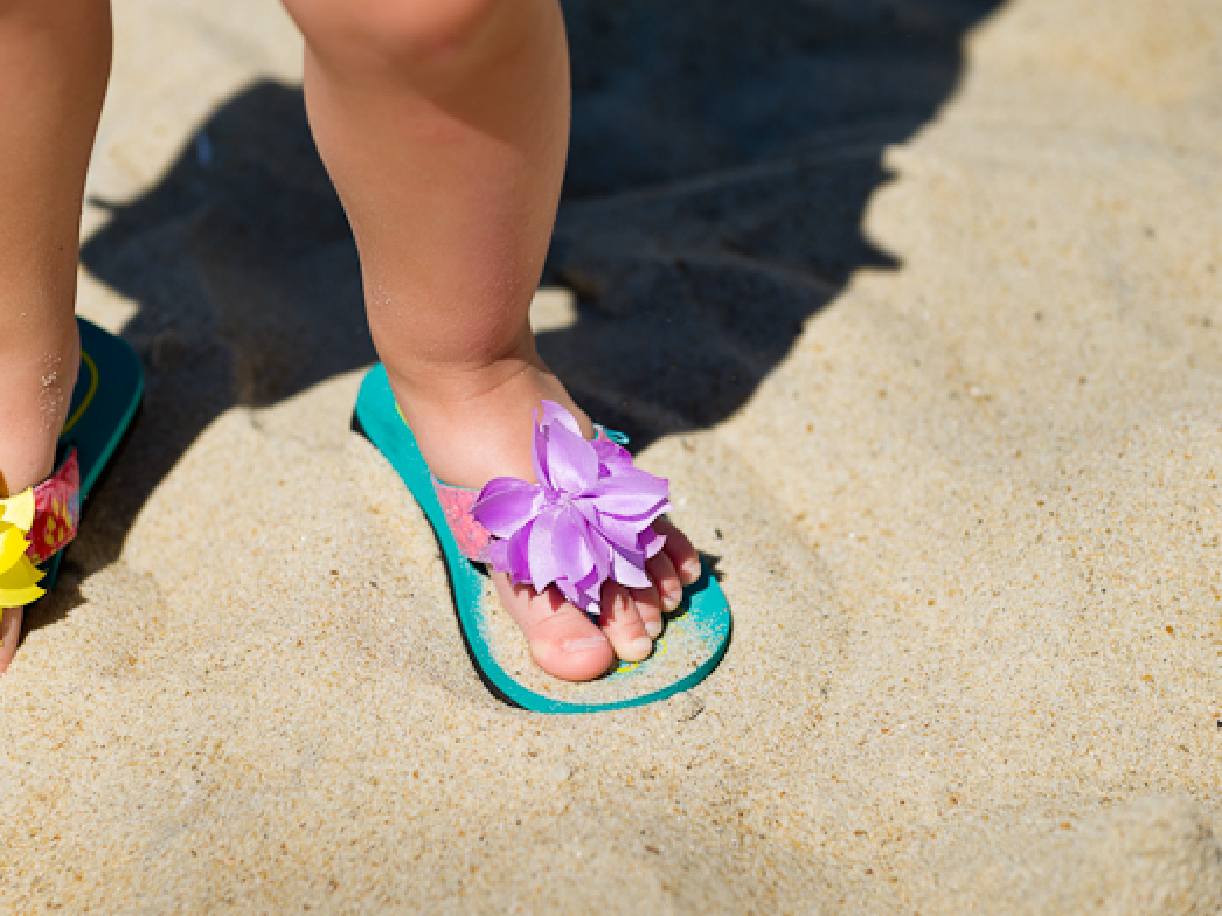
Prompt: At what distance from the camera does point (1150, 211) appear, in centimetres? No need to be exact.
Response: 68 cm

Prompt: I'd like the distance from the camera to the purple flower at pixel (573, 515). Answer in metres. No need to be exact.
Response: 0.51 m

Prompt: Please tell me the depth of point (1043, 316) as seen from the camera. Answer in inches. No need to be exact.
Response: 25 in

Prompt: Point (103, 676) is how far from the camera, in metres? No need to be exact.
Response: 0.52 m

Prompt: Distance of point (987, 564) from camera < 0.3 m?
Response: no

